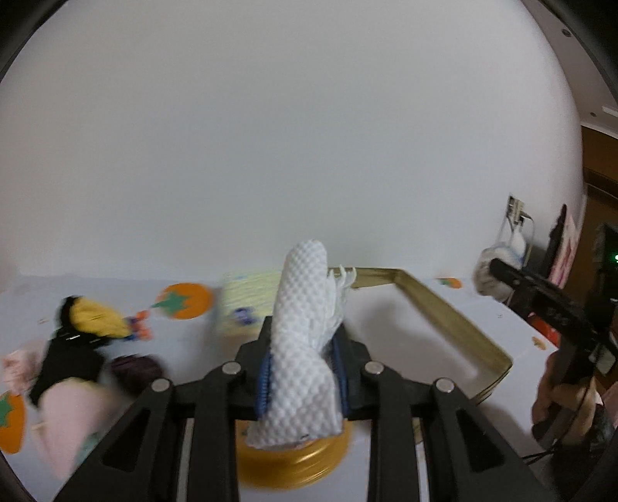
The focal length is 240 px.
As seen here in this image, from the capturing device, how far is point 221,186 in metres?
0.315

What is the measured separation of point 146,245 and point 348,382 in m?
0.367

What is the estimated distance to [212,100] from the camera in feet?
0.832

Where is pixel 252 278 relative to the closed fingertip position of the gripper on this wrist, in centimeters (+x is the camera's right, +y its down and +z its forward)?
(-6.2, -1.3, 15.1)

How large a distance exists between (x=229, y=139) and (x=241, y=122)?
30 millimetres

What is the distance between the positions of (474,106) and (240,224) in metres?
0.548

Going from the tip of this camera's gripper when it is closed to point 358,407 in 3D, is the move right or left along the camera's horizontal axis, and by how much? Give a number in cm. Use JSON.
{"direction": "right", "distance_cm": 1.8}

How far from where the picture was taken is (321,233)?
0.395 m

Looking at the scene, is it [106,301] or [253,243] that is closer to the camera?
[106,301]

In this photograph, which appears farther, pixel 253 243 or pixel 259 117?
pixel 253 243

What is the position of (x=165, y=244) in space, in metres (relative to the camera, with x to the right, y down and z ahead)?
(-0.217, -0.026, 0.326)

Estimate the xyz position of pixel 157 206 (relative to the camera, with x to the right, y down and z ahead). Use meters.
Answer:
(-0.217, -0.081, 0.298)

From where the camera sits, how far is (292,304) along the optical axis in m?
0.105

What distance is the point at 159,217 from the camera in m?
0.306

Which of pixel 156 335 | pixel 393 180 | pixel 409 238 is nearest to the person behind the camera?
pixel 156 335

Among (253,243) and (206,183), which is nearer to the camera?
(206,183)

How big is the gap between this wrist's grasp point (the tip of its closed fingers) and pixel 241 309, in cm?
11.2

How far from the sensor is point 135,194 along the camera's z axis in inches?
10.93

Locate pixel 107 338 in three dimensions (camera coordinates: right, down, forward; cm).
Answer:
(-22.1, 8.7, 18.7)

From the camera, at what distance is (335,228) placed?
397 mm

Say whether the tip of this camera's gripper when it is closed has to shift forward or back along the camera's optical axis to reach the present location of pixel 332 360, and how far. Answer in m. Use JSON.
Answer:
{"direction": "back", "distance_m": 0.039}

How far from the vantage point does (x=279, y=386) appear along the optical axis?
2.94 inches

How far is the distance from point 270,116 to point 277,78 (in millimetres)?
62

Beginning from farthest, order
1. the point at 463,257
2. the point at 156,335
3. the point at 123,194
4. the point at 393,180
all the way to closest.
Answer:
the point at 463,257
the point at 393,180
the point at 123,194
the point at 156,335

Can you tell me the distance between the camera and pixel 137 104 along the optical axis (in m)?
0.217

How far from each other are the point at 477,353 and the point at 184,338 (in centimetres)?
39.5

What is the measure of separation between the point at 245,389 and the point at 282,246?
32.3cm
